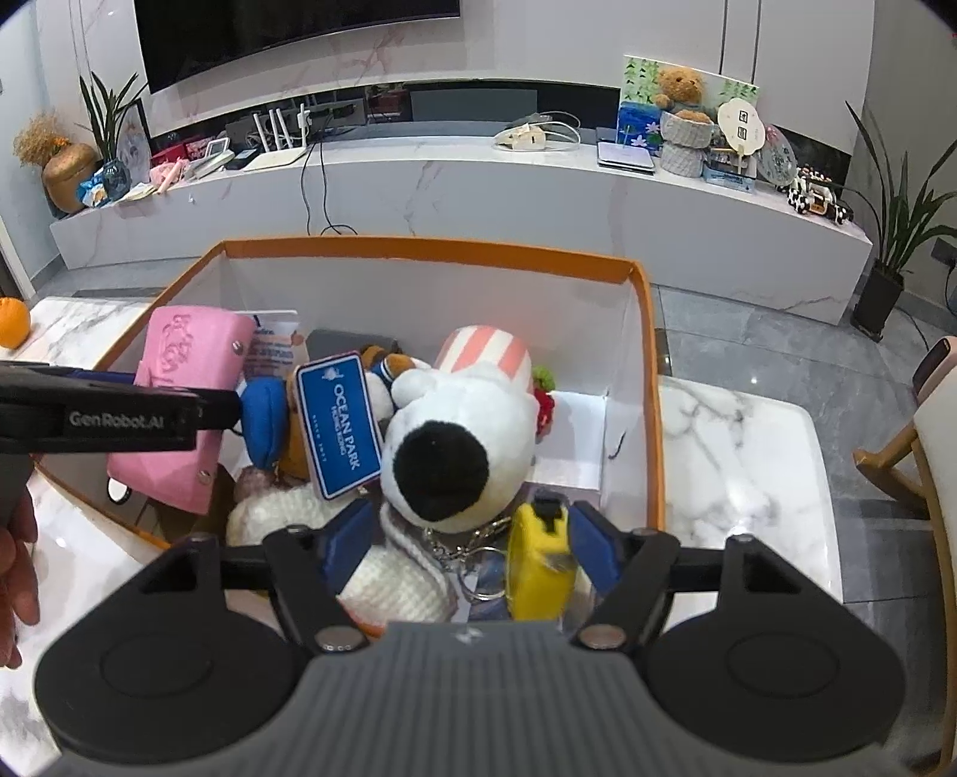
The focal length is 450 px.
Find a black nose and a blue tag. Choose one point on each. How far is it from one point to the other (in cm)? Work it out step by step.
Black nose: pixel (440, 468), depth ≈ 17.0 cm
Blue tag: pixel (340, 430), depth ≈ 19.0 cm
Offset across the image ≈ 4.7 cm
Depth offset = 19.0 - 17.0 = 2.0 cm
Distance = √(offset across the image² + depth offset²) = √(4.7² + 2.0²) = 5.1 cm
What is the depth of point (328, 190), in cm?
112.5
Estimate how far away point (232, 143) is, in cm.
125.5
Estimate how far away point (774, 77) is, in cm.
76.9
